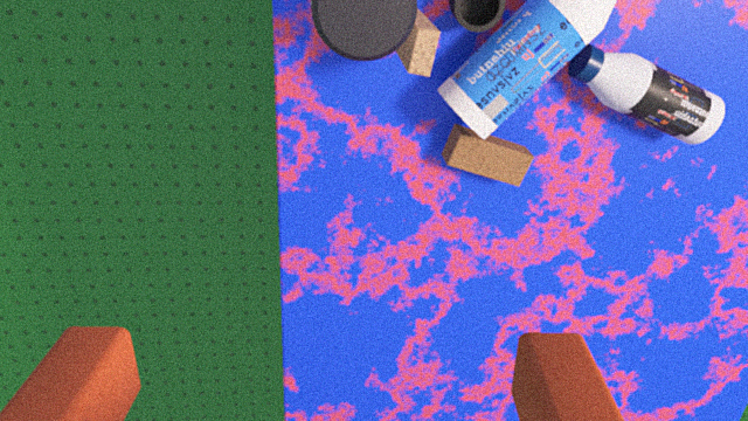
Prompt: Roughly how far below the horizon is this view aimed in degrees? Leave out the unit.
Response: 61

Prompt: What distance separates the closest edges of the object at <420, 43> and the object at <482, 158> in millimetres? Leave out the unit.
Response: 81

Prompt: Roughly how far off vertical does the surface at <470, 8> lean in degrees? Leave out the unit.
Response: 90

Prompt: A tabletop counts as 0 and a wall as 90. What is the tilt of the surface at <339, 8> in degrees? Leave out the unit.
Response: 0

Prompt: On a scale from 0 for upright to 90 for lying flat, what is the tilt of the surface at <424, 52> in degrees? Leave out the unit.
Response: 90

